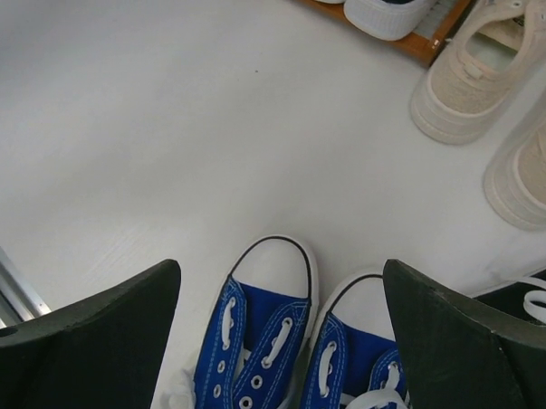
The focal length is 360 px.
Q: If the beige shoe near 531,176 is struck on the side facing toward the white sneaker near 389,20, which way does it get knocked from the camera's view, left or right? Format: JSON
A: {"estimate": "right"}
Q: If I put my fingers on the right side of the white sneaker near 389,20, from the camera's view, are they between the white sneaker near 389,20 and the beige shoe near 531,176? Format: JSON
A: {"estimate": "yes"}
